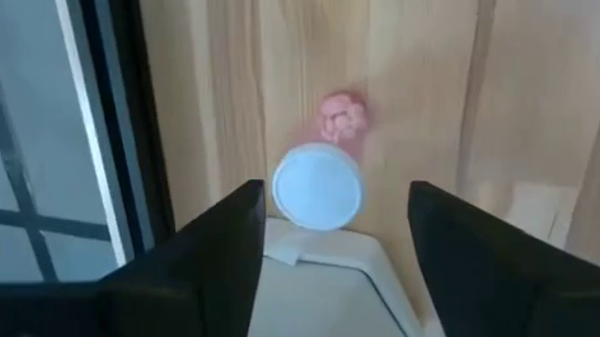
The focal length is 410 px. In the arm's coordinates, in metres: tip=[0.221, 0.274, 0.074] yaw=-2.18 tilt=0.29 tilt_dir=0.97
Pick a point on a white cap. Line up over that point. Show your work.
White cap: at (318, 186)
Going straight down, the gripper lands at: (339, 198)
Offset right in the picture: about -0.005 m
Offset up in the picture: about 0.003 m
Picture right, in the arm's axes = (cos(yaw), sin(yaw)) = (cos(-2.18), sin(-2.18)) = (-0.572, -0.820)
Picture up, in the arm's axes = (-sin(yaw), cos(yaw)) = (0.820, -0.572)
Move = offset right * picture right + offset up * picture up = -0.005 * (-0.572, -0.820) + 0.003 * (0.820, -0.572) = (0.005, 0.002) m
New position = tip + move = (0.221, 0.274) + (0.005, 0.002) = (0.226, 0.276) m
Length of the move = sqrt(0.005^2 + 0.002^2) = 0.005 m
Lined up to begin with (within 0.02 m)? 0.005 < 0.02, so yes
